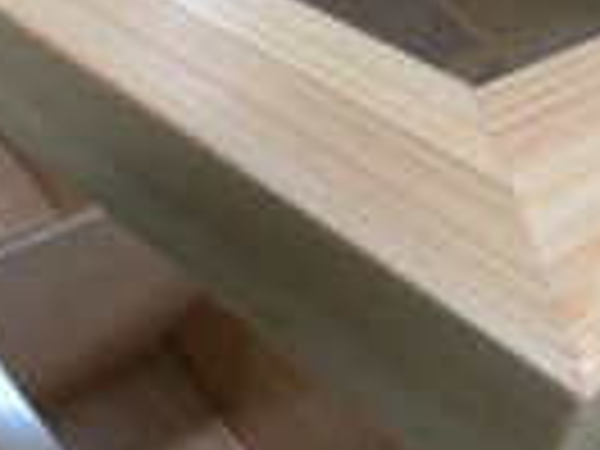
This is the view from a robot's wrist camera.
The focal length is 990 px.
- What depth does the camera see the spot at pixel (315,429) at?
- around 19.5 cm
- What depth does the camera see the spot at pixel (102,343) at?
- around 19.4 cm
- What depth does the camera see the spot at pixel (206,329) at?
- around 20.9 cm
- What depth does the camera see the spot at pixel (2,265) at?
- around 14.4 cm
